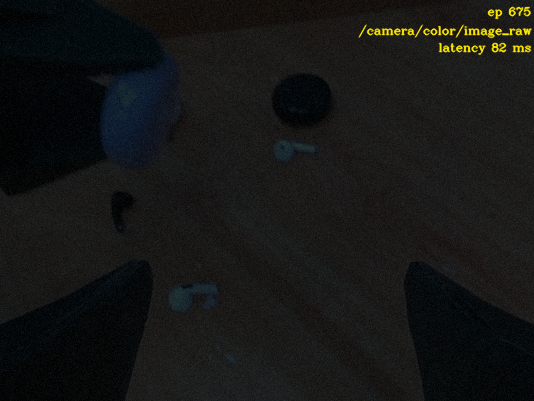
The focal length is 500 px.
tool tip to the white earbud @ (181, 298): 7.8 inches.
